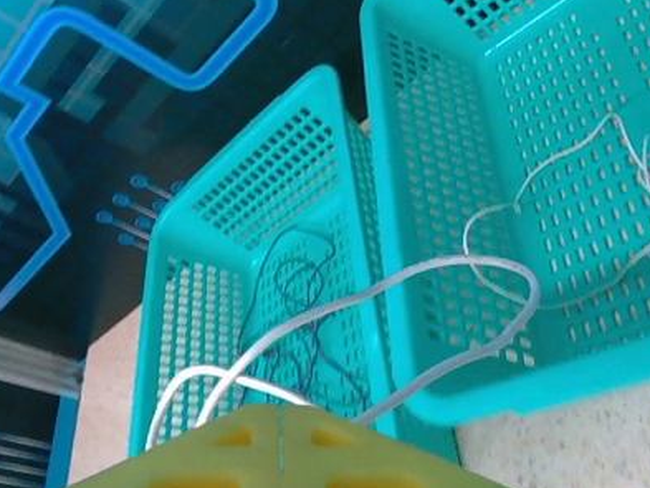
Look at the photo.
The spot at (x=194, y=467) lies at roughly 7 centimetres from the camera.
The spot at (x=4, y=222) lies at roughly 70 centimetres from the camera.
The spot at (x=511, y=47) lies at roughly 51 centimetres from the camera.
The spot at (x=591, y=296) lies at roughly 39 centimetres from the camera.
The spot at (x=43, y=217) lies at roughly 70 centimetres from the camera.
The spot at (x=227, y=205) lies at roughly 62 centimetres from the camera.
